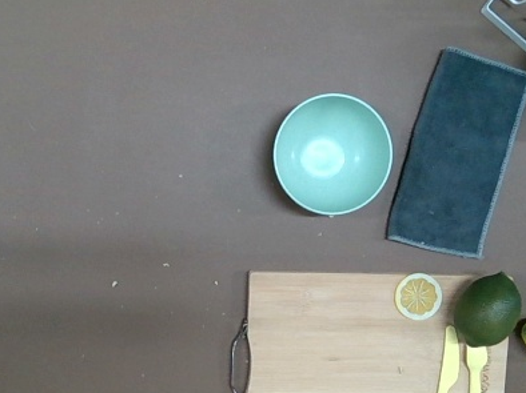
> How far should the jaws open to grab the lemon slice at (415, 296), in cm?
Somewhere near 5.8 centimetres.
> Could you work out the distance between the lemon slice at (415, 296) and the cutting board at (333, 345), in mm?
Roughly 118 millimetres in a straight line.
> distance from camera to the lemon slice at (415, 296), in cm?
About 62.9 centimetres.
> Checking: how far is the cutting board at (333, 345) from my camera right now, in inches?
24.8 inches from the camera.
